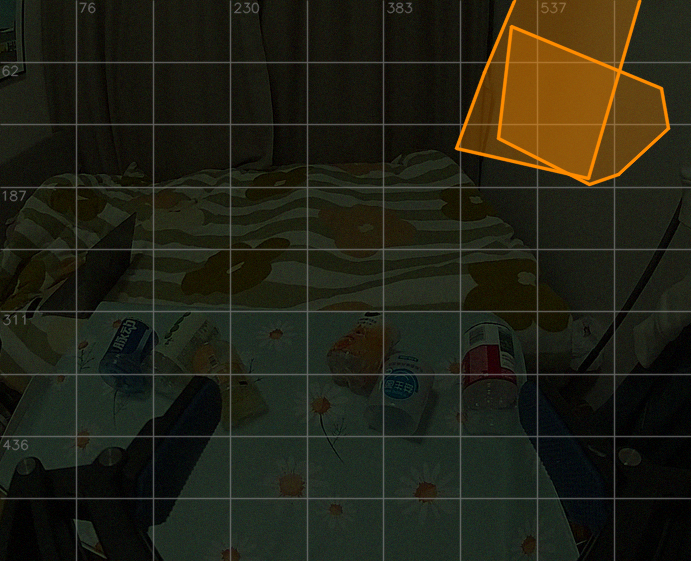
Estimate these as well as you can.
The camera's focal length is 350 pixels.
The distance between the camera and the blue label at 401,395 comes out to 33.1 cm.
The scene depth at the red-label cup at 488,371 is 34.8 cm.
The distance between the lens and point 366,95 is 143.4 cm.
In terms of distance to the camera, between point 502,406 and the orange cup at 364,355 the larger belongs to the orange cup at 364,355.
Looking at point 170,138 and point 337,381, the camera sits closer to point 337,381.
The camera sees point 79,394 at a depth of 38.3 cm.
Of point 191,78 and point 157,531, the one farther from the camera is point 191,78.
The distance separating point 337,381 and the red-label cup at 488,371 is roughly 17.9 cm.
